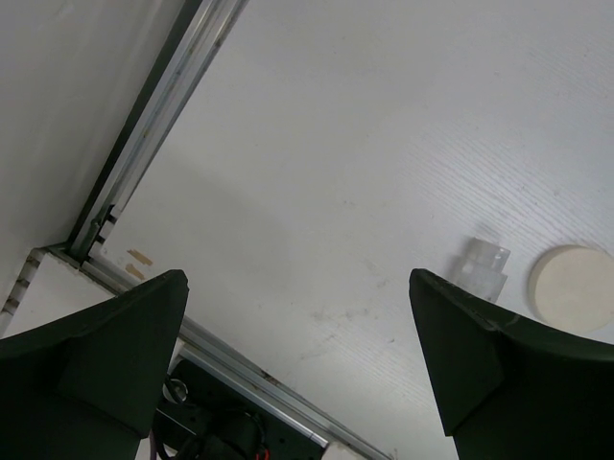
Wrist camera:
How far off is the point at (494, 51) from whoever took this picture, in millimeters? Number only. 363
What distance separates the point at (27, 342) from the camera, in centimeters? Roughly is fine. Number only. 8
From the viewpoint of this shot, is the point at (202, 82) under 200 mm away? no
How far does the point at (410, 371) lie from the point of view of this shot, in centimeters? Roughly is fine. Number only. 41
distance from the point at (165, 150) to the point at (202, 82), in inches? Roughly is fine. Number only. 3
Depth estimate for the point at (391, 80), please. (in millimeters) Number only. 376
